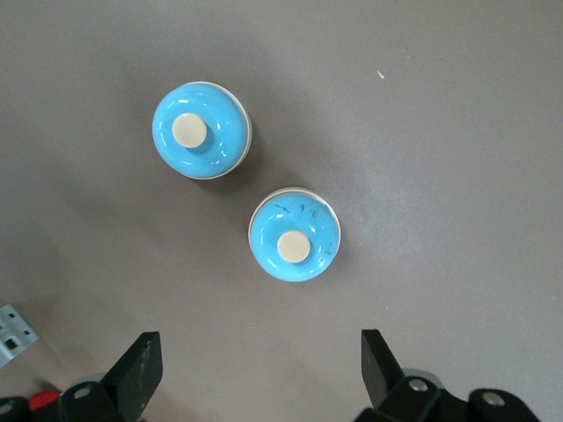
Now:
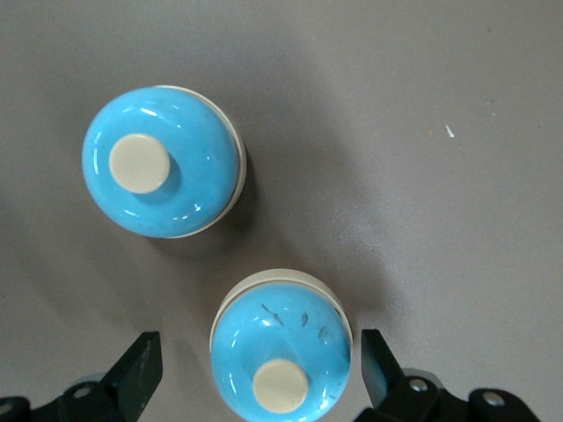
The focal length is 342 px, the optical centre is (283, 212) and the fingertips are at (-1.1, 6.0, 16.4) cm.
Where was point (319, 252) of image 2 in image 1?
[307, 172]
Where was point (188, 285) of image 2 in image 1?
[228, 209]
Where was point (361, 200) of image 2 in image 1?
[330, 132]
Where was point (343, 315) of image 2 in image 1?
[328, 205]
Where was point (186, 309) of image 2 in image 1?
[228, 224]
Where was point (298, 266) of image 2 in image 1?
[295, 184]
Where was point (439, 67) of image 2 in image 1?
[365, 32]
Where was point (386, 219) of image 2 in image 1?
[349, 142]
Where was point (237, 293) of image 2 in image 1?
[260, 206]
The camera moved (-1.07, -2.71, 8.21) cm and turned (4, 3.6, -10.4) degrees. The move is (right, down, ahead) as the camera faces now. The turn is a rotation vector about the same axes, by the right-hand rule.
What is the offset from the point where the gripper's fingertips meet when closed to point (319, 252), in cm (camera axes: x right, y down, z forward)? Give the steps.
In image 1: (307, 172)
Lens distortion: small
Corrected for the turn = (307, 172) rotated by (-4, -3.6, 10.4) degrees = (290, 199)
Parallax in y = 199 - 252 = -53 px
Pixels from centre = 199 - 212 = -13 px
Depth = (focal length * move down - pixels from centre * move ahead) / parallax = (342 * (-2.71) - (-13) * 8.21) / (-53) = (-926.82 - (-106.73)) / (-53) = -820.09 / (-53) = 15.5 cm
Right of the camera = (x - centre x) * depth / focal length = (319 - 283) * 15.5 / 342 = 1.6 cm
Down from the camera = (y - centre y) * depth / focal length = (252 - 212) * 15.5 / 342 = 1.8 cm
Offset = (right, down, depth) - fingertips = (1.6, 1.8, 15.5) - (-1.1, 6.0, 16.4) = (2.7, -4.2, -0.9) cm
Is that point where the fingertips would close? no
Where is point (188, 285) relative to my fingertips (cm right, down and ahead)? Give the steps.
In image 1: (228, 209)
Lens distortion: small
Corrected for the turn = (228, 209) rotated by (-4, -3.6, 10.4) degrees = (205, 221)
Parallax in y = 221 - 285 = -64 px
Pixels from centre = 221 - 212 = 9 px
Depth = (focal length * move down - pixels from centre * move ahead) / parallax = (342 * (-2.71) - 9 * 8.21) / (-64) = (-926.82 - 73.89) / (-64) = -1000.71 / (-64) = 15.6 cm
Right of the camera = (x - centre x) * depth / focal length = (188 - 283) * 15.6 / 342 = -4.3 cm
Down from the camera = (y - centre y) * depth / focal length = (285 - 212) * 15.6 / 342 = 3.3 cm
Offset = (right, down, depth) - fingertips = (-4.3, 3.3, 15.6) - (-1.1, 6.0, 16.4) = (-3.2, -2.7, -0.8) cm
Is that point where the fingertips would close? no
